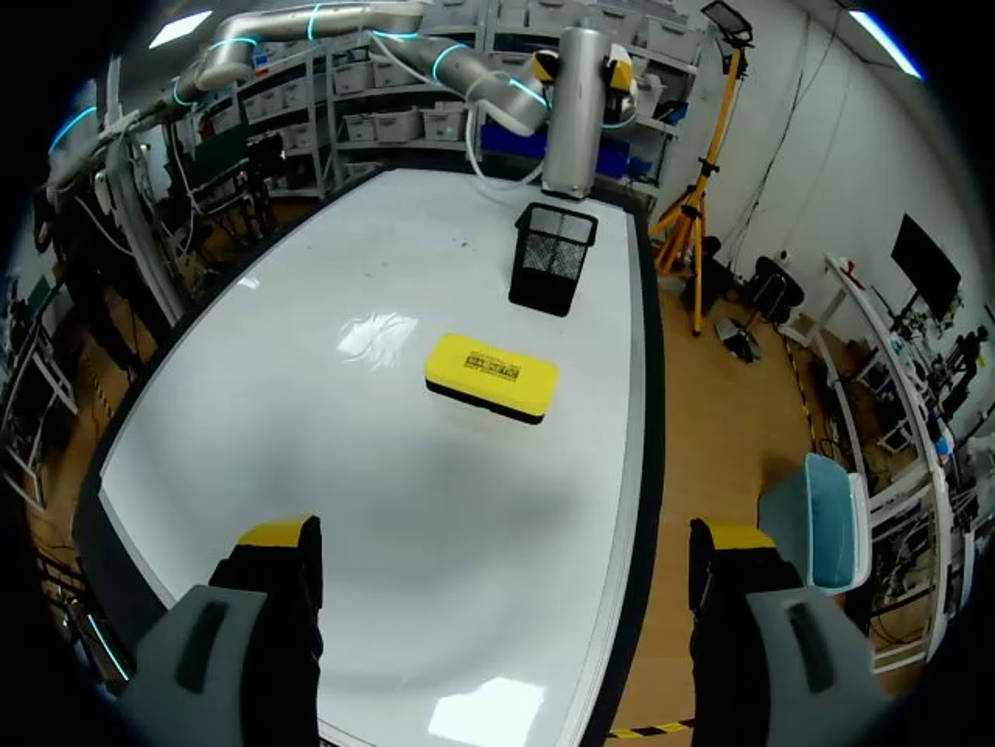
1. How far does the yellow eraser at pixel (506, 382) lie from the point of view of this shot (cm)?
27.1 cm
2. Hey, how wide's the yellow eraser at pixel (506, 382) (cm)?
5.2 cm
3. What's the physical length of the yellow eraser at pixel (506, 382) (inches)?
4.3 in
